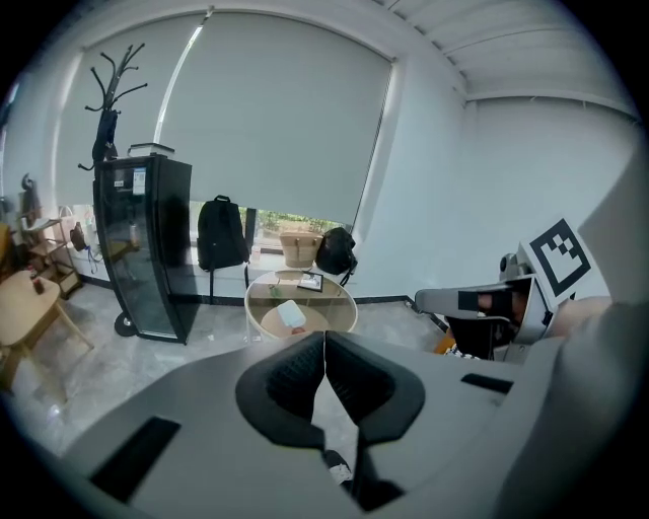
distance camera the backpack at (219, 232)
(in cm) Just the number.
96.8
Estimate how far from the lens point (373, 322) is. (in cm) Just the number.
147.0
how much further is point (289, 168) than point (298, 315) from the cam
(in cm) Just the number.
47.5
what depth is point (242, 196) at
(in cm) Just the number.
109.3
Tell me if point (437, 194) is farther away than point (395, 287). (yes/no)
no
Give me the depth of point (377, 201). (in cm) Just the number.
124.0
